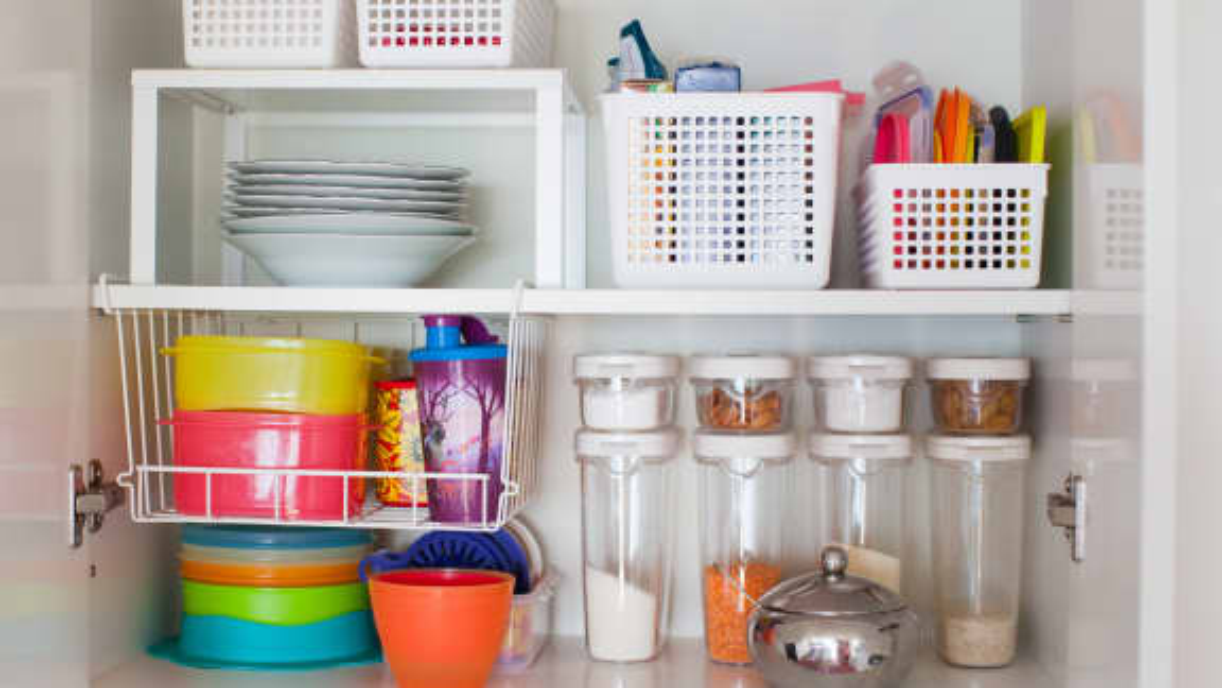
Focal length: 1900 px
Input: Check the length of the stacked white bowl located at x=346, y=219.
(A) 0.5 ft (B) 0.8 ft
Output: B
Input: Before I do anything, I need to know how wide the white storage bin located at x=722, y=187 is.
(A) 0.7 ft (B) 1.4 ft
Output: A
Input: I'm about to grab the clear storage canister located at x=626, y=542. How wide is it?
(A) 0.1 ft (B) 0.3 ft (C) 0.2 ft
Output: B
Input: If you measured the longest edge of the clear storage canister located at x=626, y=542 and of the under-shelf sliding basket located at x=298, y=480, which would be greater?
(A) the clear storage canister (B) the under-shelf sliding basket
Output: B
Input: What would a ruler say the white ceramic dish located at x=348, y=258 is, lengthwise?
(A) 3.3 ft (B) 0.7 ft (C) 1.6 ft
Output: B
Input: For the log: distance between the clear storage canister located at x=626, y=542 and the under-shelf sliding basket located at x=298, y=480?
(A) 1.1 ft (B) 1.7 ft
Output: A
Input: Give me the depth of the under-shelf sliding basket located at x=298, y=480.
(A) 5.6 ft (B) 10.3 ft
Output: A
